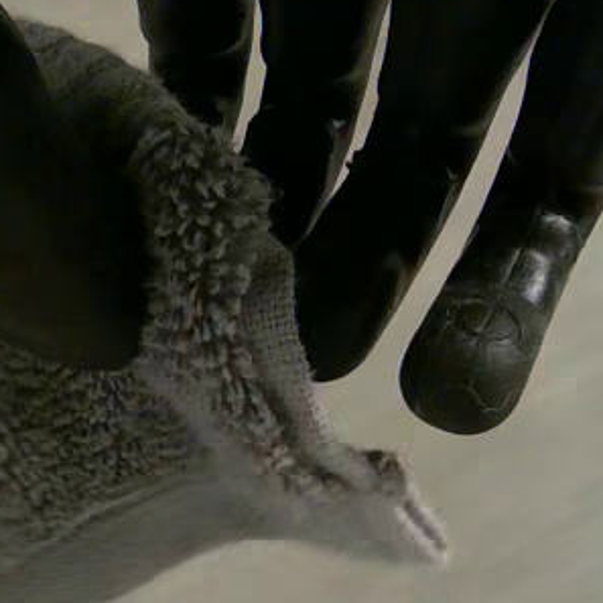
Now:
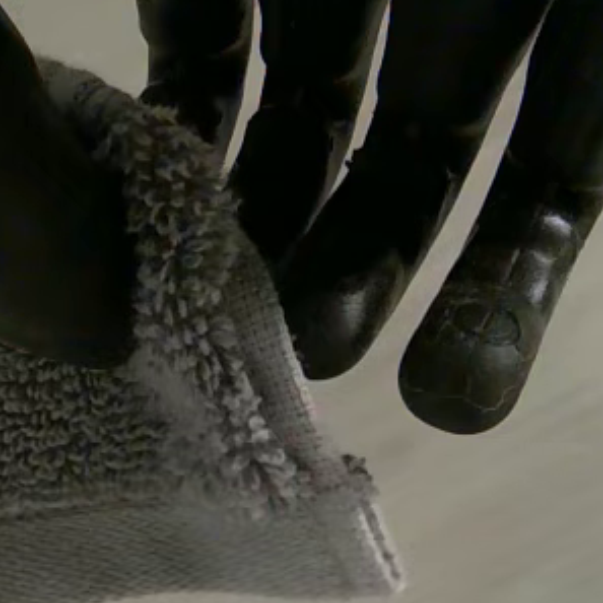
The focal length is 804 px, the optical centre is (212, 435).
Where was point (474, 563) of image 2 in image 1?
[343, 569]
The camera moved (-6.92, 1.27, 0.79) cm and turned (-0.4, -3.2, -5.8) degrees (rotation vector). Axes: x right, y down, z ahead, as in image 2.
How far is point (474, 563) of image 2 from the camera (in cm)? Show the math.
Match in image 1: (343, 569)
Lens distortion: small
Without the rotation = (343, 569) rotated by (0.4, 3.2, 5.8) degrees = (375, 580)
Parallax in x = 375 - 474 = -99 px
Pixels from centre = 375 - 212 = 163 px
Depth = (focal length * move right - pixels from centre * move ahead) / parallax = (804 * (-6.92) - 163 * 0.79) / (-99) = (-5563.68 - 128.77) / (-99) = -5692.45 / (-99) = 57.5 cm
